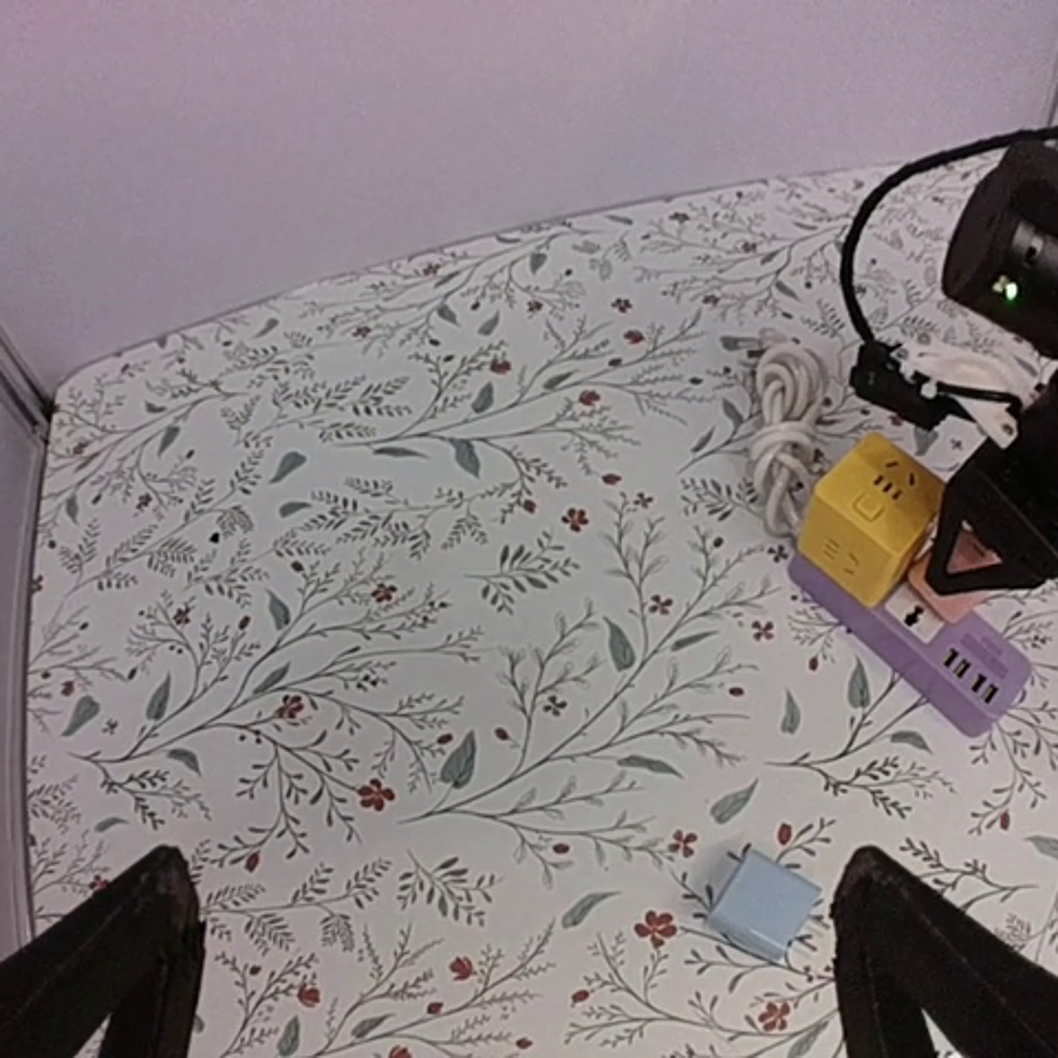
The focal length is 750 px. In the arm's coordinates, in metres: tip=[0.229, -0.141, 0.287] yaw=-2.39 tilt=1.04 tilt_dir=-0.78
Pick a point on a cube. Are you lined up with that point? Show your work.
Cube: pixel (869, 512)
Where the gripper would land if it went straight down: (557, 956)
Error right in the image ≈ 0.165 m
Error up in the image ≈ 0.194 m
Image right, in the arm's axes = (cos(yaw), sin(yaw)) = (cos(-2.39), sin(-2.39)) = (-0.731, -0.683)
Image up, in the arm's axes = (-sin(yaw), cos(yaw)) = (0.683, -0.731)
Move = error right × image right + error up × image up = 0.165 × (-0.731, -0.683) + 0.194 × (0.683, -0.731) = (0.012, -0.255) m
Target = tip + move = (0.229, -0.141) + (0.012, -0.255) = (0.241, -0.396) m
Length of the move = √(0.012² + (-0.255)²) = 0.255 m
Lined up (within 0.02 m)? 0.255 ≥ 0.02, so no
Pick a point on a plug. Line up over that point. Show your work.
Plug: pixel (944, 598)
Where the gripper would land if it went straight down: (557, 956)
Error right in the image ≈ 0.216 m
Error up in the image ≈ 0.161 m
Image right, in the arm's axes = (cos(yaw), sin(yaw)) = (cos(-2.39), sin(-2.39)) = (-0.731, -0.683)
Image up, in the arm's axes = (-sin(yaw), cos(yaw)) = (0.683, -0.731)
Move = error right × image right + error up × image up = 0.216 × (-0.731, -0.683) + 0.161 × (0.683, -0.731) = (-0.048, -0.265) m
Target = tip + move = (0.229, -0.141) + (-0.048, -0.265) = (0.181, -0.406) m
Length of the move = √((-0.048)² + (-0.265)²) = 0.269 m
Lined up to begin with (within 0.02 m)? 0.269 ≥ 0.02, so no
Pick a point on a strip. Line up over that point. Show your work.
Strip: pixel (929, 651)
Where the gripper would land if it went straight down: (557, 956)
Error right in the image ≈ 0.208 m
Error up in the image ≈ 0.139 m
Image right, in the arm's axes = (cos(yaw), sin(yaw)) = (cos(-2.39), sin(-2.39)) = (-0.731, -0.683)
Image up, in the arm's axes = (-sin(yaw), cos(yaw)) = (0.683, -0.731)
Move = error right × image right + error up × image up = 0.208 × (-0.731, -0.683) + 0.139 × (0.683, -0.731) = (-0.057, -0.244) m
Target = tip + move = (0.229, -0.141) + (-0.057, -0.244) = (0.172, -0.385) m
Length of the move = √((-0.057)² + (-0.244)²) = 0.251 m
Lined up to begin with (within 0.02 m)? 0.251 ≥ 0.02, so no
